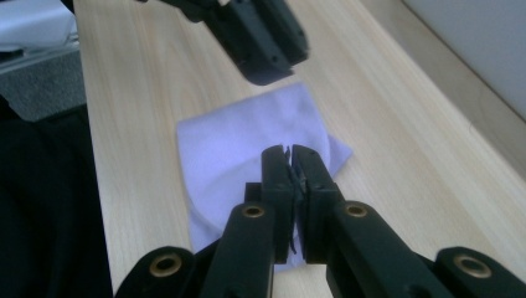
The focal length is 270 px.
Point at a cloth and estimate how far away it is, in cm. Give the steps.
Location: (225, 137)
Edges: (186, 187), (317, 114)
Size in the image = sqrt((317 - 186)^2 + (187 - 114)^2) = 150 px
Real size ≈ 9.3 cm
Distance = focal length * real size / size in the image = 270 * 9.3 / 150 = 16.7 cm
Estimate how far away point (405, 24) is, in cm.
21.2
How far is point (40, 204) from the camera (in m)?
0.226
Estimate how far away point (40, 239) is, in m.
0.212
